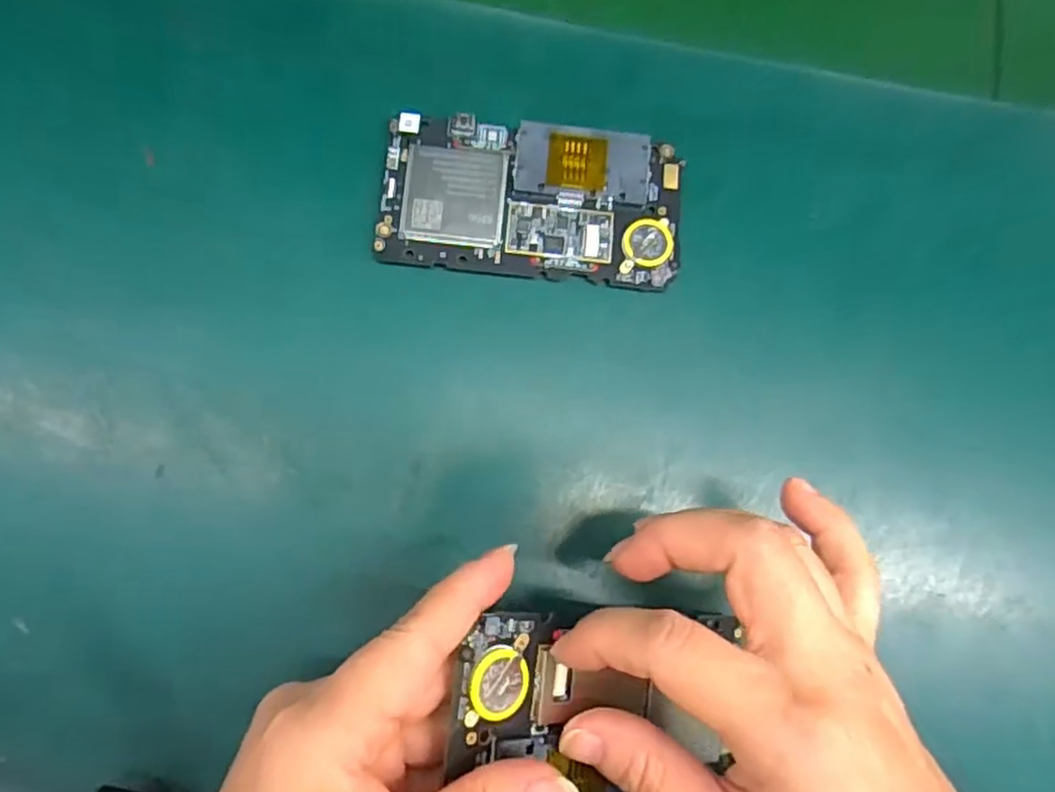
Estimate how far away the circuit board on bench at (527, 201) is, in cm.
29.2
